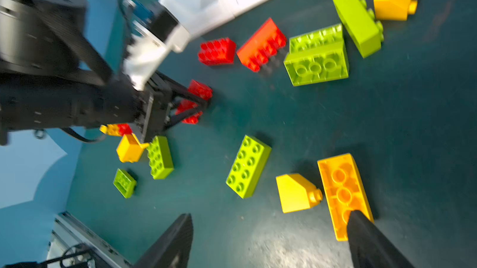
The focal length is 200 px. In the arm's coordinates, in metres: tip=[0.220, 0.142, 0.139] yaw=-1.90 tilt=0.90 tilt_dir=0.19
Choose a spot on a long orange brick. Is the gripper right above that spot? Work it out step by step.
Long orange brick: at (341, 189)
Going straight down, the gripper lands at: (329, 207)
Offset right in the image ≈ 0.011 m
Offset up in the image ≈ 0.014 m
Image right, in the arm's axes = (cos(yaw), sin(yaw)) = (cos(-1.90), sin(-1.90)) = (-0.323, -0.946)
Image up, in the arm's axes = (-sin(yaw), cos(yaw)) = (0.946, -0.323)
Move = offset right · image right + offset up · image up = 0.011 · (-0.323, -0.946) + 0.014 · (0.946, -0.323) = (0.010, -0.015) m
Goal = tip + move = (0.220, 0.142) + (0.010, -0.015) = (0.230, 0.127) m
Distance to move = √(0.010² + (-0.015)²) = 0.018 m
Lined up (within 0.02 m)? 0.018 < 0.02, so yes
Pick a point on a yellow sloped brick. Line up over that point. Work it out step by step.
Yellow sloped brick: at (297, 193)
Going straight down, the gripper lands at: (329, 207)
Offset right in the image ≈ -0.028 m
Offset up in the image ≈ 0.010 m
Image right, in the arm's axes = (cos(yaw), sin(yaw)) = (cos(-1.90), sin(-1.90)) = (-0.323, -0.946)
Image up, in the arm's axes = (-sin(yaw), cos(yaw)) = (0.946, -0.323)
Move = offset right · image right + offset up · image up = -0.028 · (-0.323, -0.946) + 0.010 · (0.946, -0.323) = (0.019, 0.023) m
Goal = tip + move = (0.220, 0.142) + (0.019, 0.023) = (0.239, 0.165) m
Distance to move = √(0.019² + 0.023²) = 0.030 m
Lined up before moving (within 0.02 m)? 0.030 ≥ 0.02, so no
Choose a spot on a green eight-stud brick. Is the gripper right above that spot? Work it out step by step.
Green eight-stud brick: at (247, 166)
Going straight down, the gripper lands at: (329, 207)
Offset right in the image ≈ -0.096 m
Offset up in the image ≈ 0.036 m
Image right, in the arm's axes = (cos(yaw), sin(yaw)) = (cos(-1.90), sin(-1.90)) = (-0.323, -0.946)
Image up, in the arm's axes = (-sin(yaw), cos(yaw)) = (0.946, -0.323)
Move = offset right · image right + offset up · image up = -0.096 · (-0.323, -0.946) + 0.036 · (0.946, -0.323) = (0.065, 0.079) m
Goal = tip + move = (0.220, 0.142) + (0.065, 0.079) = (0.285, 0.221) m
Distance to move = √(0.065² + 0.079²) = 0.102 m
Lined up (within 0.02 m)? 0.102 ≥ 0.02, so no
